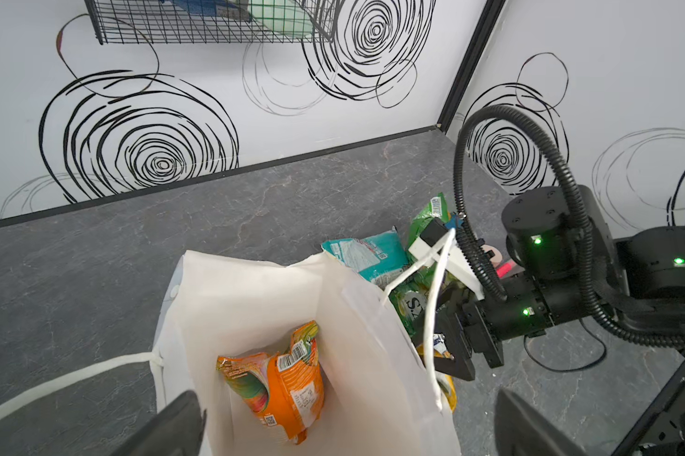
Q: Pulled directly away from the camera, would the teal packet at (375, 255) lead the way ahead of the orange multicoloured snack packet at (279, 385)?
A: yes
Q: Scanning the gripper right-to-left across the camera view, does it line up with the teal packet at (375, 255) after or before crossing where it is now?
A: before
